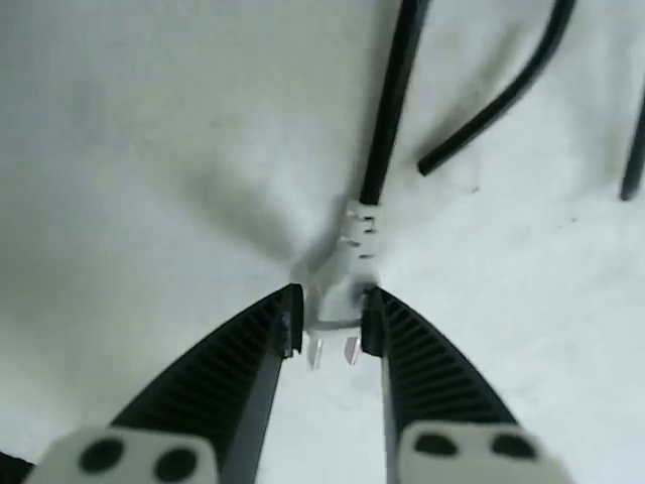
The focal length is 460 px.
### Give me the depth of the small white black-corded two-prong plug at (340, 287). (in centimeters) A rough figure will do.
12

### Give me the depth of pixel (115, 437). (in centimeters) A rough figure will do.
7

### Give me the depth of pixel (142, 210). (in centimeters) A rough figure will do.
12

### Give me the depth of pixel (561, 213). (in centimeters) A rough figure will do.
11

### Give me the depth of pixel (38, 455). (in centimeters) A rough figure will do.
20

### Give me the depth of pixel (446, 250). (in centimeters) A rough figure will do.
12

